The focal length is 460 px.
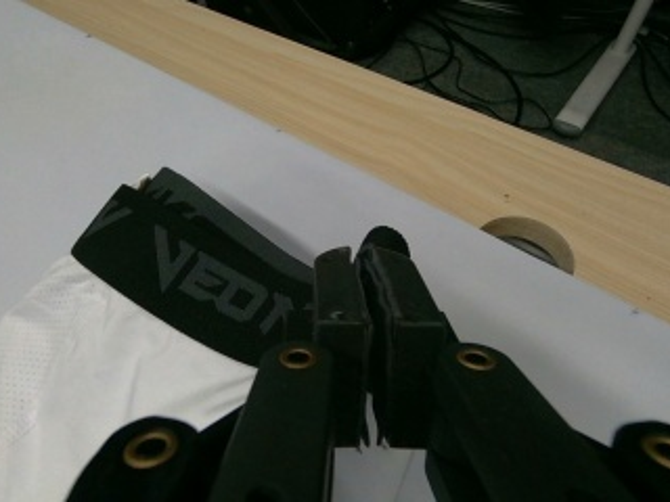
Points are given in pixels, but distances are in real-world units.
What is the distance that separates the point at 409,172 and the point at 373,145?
0.103ft

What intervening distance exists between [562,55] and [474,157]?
130.9cm

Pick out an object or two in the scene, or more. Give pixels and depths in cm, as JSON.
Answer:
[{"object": "waistband", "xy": [208, 279], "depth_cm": 17.1}, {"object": "bare wooden strip", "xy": [457, 116], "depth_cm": 29.5}]

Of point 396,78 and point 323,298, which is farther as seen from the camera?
point 396,78

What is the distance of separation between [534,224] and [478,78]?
3.958ft

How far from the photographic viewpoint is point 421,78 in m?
1.333

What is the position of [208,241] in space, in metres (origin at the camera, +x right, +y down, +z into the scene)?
(-0.049, -0.004, 0.174)

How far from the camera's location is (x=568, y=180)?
26.0cm

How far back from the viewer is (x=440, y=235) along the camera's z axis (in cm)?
22.0

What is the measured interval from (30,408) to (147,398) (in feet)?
0.165

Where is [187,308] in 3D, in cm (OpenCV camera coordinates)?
(-5.6, 2.2, 16.9)

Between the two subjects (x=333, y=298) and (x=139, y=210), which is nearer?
(x=333, y=298)

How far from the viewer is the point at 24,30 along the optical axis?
35.6 centimetres

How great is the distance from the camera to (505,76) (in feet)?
4.295

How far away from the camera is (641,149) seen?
112.1 cm

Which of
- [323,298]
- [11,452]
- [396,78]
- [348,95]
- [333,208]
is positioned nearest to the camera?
[323,298]

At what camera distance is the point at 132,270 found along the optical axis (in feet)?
0.563

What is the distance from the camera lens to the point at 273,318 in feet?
0.565
